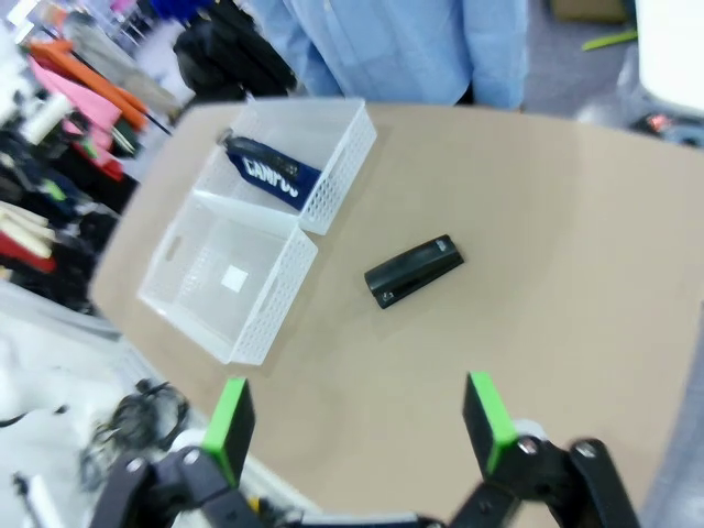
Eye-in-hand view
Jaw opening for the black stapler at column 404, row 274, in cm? 4.7
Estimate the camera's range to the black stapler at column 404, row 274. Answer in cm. 45.8
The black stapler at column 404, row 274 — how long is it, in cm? 11.1
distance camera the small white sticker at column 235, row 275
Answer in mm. 648
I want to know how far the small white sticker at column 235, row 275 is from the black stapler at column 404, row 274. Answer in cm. 31.7
